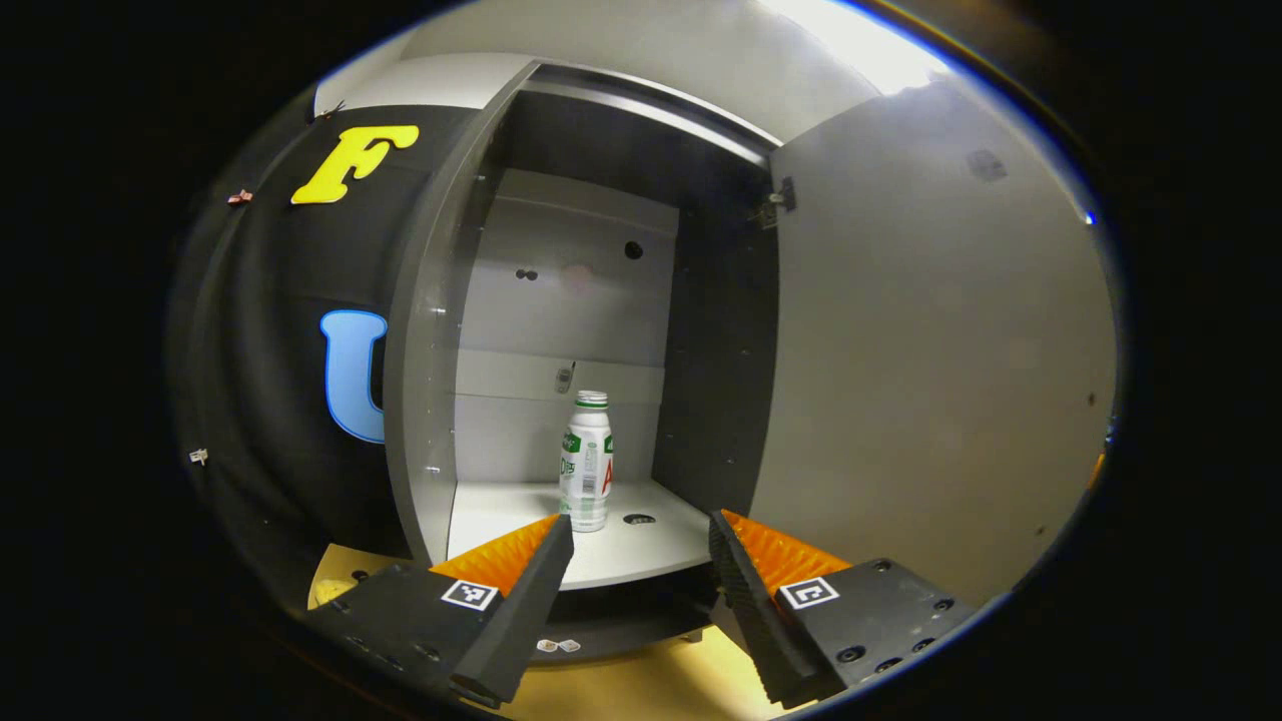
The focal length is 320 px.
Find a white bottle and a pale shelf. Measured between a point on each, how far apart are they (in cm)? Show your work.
White bottle: at (586, 464), depth: about 36.7 cm
Pale shelf: at (622, 548), depth: about 32.9 cm
Offset across the image: about 12.4 cm
Depth offset = 36.7 - 32.9 = 3.8 cm
Distance = sqrt(offset across the image^2 + depth offset^2) = sqrt(12.4^2 + 3.8^2) = 13.0 cm
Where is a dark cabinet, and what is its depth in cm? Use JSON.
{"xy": [431, 329], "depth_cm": 23.4}
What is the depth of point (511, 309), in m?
0.473
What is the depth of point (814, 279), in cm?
29.3
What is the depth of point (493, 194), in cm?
41.9
